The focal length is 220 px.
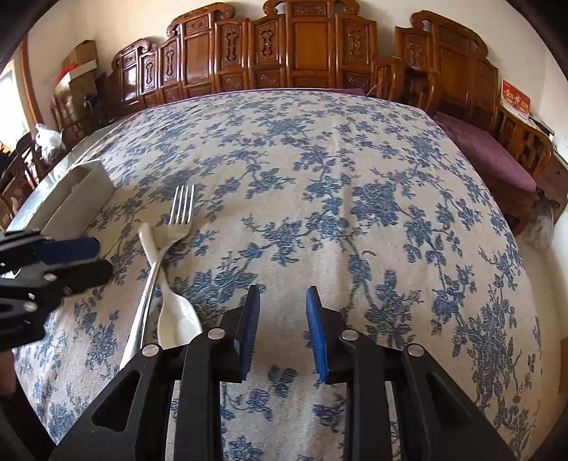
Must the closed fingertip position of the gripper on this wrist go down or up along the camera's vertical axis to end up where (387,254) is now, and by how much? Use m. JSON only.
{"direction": "up", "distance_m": 0.025}

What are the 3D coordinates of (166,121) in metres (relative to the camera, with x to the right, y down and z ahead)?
(-0.297, -0.303, 0.441)

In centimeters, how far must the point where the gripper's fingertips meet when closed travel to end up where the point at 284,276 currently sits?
2.5

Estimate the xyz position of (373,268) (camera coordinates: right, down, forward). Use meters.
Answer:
(0.067, 0.021, 0.151)

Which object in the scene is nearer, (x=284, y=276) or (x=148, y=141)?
(x=284, y=276)

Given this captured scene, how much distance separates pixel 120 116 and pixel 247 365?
7.133 ft

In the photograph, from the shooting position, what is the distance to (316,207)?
7.68 inches

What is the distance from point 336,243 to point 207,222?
0.378 ft

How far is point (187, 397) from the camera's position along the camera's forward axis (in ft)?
0.150

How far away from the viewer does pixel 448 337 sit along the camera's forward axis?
0.108m

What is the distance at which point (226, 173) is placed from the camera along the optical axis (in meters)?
0.240

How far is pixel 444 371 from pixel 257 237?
156 mm

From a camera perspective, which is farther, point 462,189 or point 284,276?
point 462,189

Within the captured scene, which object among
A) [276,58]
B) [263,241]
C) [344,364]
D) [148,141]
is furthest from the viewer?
[276,58]

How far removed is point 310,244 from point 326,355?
4.25 inches

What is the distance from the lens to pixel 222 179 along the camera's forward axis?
234 millimetres

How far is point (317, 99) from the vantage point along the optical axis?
431 mm

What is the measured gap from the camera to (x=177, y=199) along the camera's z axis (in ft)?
0.715

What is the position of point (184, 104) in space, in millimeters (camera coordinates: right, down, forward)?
(-306, -419, 536)

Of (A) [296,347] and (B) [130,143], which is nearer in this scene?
(A) [296,347]

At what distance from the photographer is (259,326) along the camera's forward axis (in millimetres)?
130

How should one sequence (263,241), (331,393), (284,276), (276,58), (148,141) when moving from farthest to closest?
(276,58) > (148,141) > (263,241) > (284,276) > (331,393)

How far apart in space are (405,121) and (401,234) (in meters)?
0.340

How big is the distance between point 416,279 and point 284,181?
0.157 metres

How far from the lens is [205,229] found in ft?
0.610

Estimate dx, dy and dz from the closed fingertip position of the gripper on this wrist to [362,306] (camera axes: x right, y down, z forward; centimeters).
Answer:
(5.2, 0.8, 0.4)

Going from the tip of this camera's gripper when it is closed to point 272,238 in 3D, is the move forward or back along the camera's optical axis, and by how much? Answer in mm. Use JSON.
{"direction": "forward", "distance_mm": 45}
